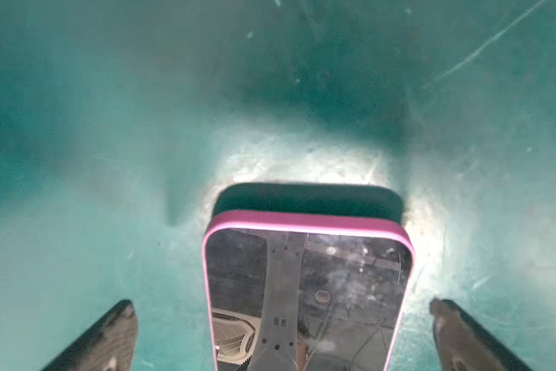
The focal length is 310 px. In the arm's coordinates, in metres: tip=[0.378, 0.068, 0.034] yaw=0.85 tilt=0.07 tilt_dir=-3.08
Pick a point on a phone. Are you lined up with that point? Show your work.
Phone: pixel (305, 276)
Going straight down, the gripper lands at: (286, 278)
Gap right in the picture: about 0.006 m
Gap up in the picture: about 0.002 m
Picture right, in the arm's axes = (cos(yaw), sin(yaw)) = (cos(0.85), sin(0.85)) = (0.660, 0.751)
Picture up, in the arm's axes = (-sin(yaw), cos(yaw)) = (-0.751, 0.660)
Move = gap right * picture right + gap up * picture up = 0.006 * (0.660, 0.751) + 0.002 * (-0.751, 0.660) = (0.002, 0.006) m
Target = tip + move = (0.378, 0.068) + (0.002, 0.006) = (0.380, 0.074) m
Length of the move = sqrt(0.002^2 + 0.006^2) = 0.006 m
Lined up (within 0.02 m)? 0.006 < 0.02, so yes
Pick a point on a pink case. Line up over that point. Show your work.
Pink case: pixel (232, 219)
Going straight down, the gripper lands at: (286, 278)
Gap right in the picture: about -0.018 m
Gap up in the picture: about 0.024 m
Picture right, in the arm's axes = (cos(yaw), sin(yaw)) = (cos(0.85), sin(0.85)) = (0.660, 0.751)
Picture up, in the arm's axes = (-sin(yaw), cos(yaw)) = (-0.751, 0.660)
Move = gap right * picture right + gap up * picture up = -0.018 * (0.660, 0.751) + 0.024 * (-0.751, 0.660) = (-0.030, 0.002) m
Target = tip + move = (0.378, 0.068) + (-0.030, 0.002) = (0.348, 0.070) m
Length of the move = sqrt((-0.030)^2 + 0.002^2) = 0.030 m
Already lined up (within 0.02 m)? 0.030 >= 0.02, so no
